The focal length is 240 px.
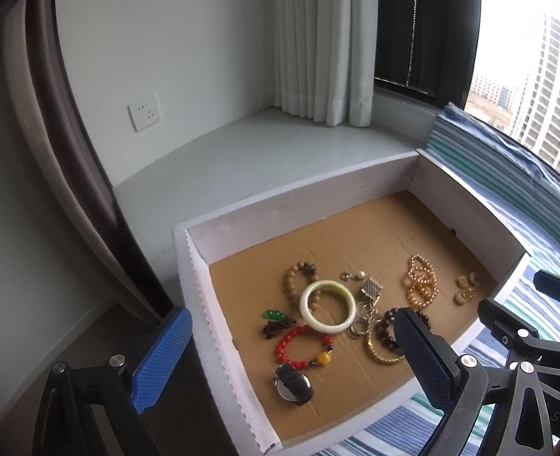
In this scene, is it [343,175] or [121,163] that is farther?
[121,163]

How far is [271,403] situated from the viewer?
239 millimetres

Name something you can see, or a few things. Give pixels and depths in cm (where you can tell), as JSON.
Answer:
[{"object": "wall socket", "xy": [144, 110], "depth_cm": 57.4}, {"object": "red bead bracelet", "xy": [302, 345]}, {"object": "watch", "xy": [293, 384], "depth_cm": 20.1}, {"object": "grey window ledge", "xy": [253, 152]}, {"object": "green pendant", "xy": [276, 315], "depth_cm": 32.0}, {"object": "shallow white box", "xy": [293, 207], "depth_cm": 38.7}]

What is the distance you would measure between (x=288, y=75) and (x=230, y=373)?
33.01 inches

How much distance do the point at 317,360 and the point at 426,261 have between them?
0.805ft

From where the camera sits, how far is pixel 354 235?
0.411 metres

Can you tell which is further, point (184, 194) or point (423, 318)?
point (184, 194)

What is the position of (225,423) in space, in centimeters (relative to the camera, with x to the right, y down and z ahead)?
(-4.9, 16.4, 15.1)

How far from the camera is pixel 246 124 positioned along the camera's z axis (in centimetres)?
78.6

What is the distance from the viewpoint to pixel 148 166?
663 mm

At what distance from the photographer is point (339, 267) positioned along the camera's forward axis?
1.209 ft

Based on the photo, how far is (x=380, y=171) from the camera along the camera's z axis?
0.412 metres

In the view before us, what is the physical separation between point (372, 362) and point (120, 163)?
0.789 meters

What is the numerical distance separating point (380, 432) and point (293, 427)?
0.110 m

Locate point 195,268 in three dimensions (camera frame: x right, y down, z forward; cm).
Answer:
(-10.3, 4.8, 27.9)

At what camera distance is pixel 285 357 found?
0.909 ft

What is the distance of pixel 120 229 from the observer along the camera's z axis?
56.3cm

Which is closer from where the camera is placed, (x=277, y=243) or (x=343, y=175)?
(x=343, y=175)
